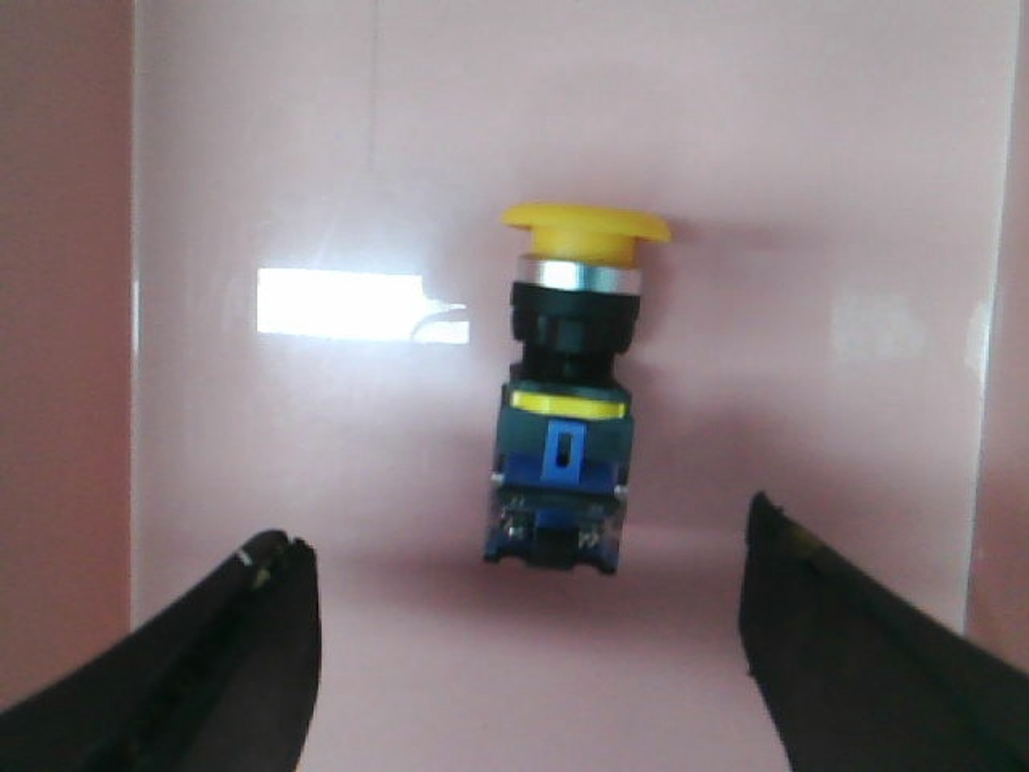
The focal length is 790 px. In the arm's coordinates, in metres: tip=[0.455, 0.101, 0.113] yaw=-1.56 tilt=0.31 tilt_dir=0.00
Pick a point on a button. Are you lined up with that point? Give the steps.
Button: pixel (566, 404)
Spot straight below the gripper: (527, 508)
Gap right in the image ≈ 0.008 m
Gap up in the image ≈ 0.022 m
Image right, in the arm's axes = (cos(yaw), sin(yaw)) = (cos(-1.56), sin(-1.56)) = (0.011, -1.000)
Image up, in the arm's axes = (-sin(yaw), cos(yaw)) = (1.000, 0.011)
Move = gap right · image right + gap up · image up = 0.008 · (0.011, -1.000) + 0.022 · (1.000, 0.011) = (0.022, -0.008) m
Target = tip + move = (0.455, 0.101) + (0.022, -0.008) = (0.477, 0.093) m
Distance to move = √(0.022² + (-0.008)²) = 0.023 m
Lined up (within 0.02 m)? 0.023 ≥ 0.02, so no
